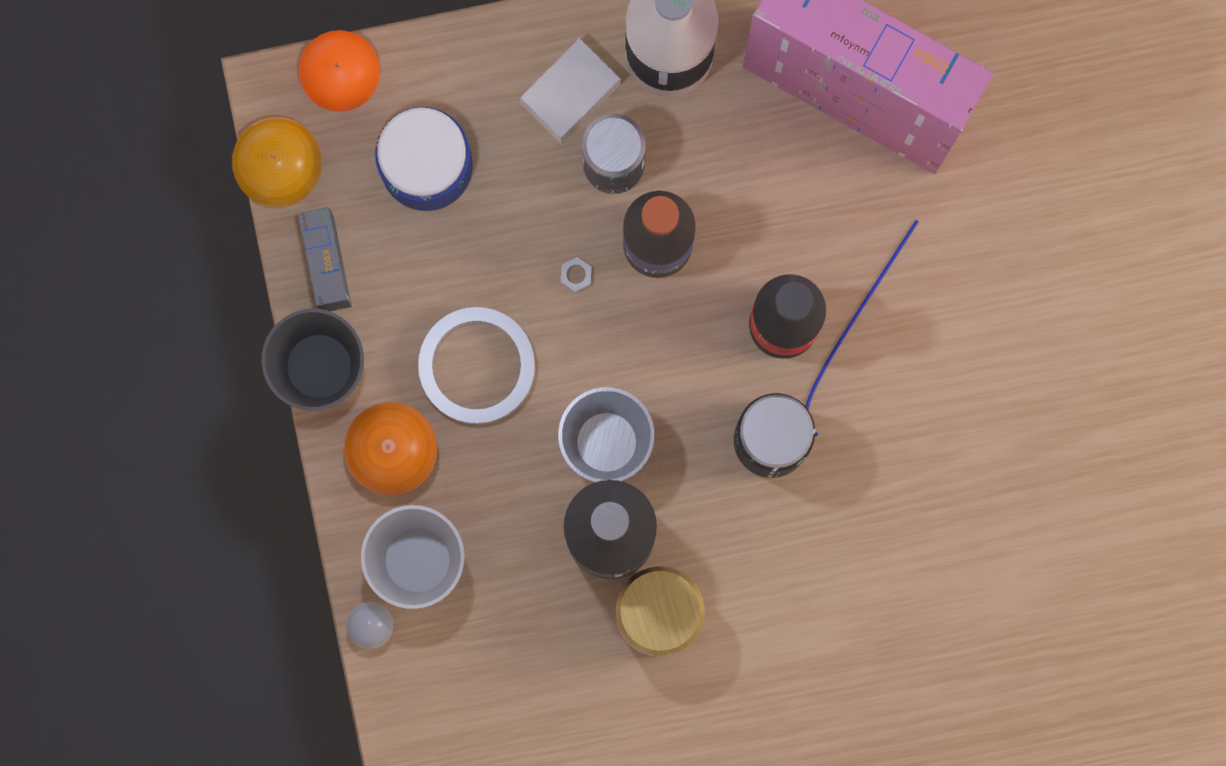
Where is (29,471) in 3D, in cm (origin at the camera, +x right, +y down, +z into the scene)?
(-59.1, 9.0, 448.7)

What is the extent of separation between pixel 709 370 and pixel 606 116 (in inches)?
10.10

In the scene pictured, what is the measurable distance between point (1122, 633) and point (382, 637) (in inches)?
24.82

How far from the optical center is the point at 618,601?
3.679 m

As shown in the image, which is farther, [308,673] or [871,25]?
[308,673]

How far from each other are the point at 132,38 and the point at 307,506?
0.510m

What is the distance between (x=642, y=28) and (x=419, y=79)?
286 mm

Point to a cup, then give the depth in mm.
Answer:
[606,435], 3792 mm

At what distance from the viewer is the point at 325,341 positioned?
12.462 feet

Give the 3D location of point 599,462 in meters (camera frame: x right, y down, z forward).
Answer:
(-0.012, 0.068, 3.791)

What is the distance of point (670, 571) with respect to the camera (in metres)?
3.680

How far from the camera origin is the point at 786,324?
3.620 m

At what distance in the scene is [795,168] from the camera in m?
3.812

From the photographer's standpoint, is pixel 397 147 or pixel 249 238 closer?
pixel 397 147

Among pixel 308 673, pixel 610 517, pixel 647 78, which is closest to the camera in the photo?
pixel 610 517

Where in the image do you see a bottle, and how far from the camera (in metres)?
(658, 234), 3.587 metres

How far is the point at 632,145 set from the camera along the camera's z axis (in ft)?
12.070

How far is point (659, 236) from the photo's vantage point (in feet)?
11.823

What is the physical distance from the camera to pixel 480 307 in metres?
3.780
